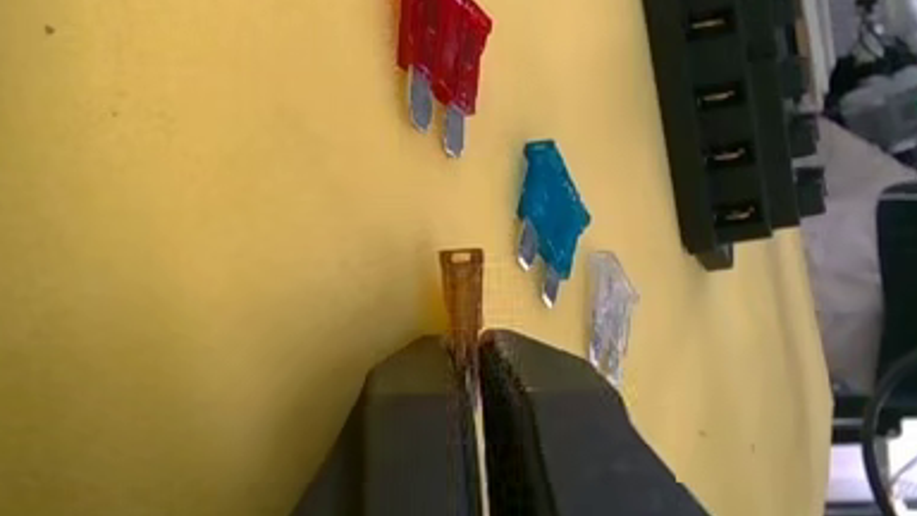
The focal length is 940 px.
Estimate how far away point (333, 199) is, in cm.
8.9
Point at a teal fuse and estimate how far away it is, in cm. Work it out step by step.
Location: (552, 218)
Edge pixels: (552, 142), (552, 304)
Size in the image = 304 - 142 = 162 px
Actual size ≈ 2.4 cm
Depth = focal length × actual size / size in the image = 940 × 2.4 / 162 = 13.9 cm
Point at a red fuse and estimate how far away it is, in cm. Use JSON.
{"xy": [442, 34], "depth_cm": 10.9}
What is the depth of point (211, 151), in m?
0.074
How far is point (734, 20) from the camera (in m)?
0.221
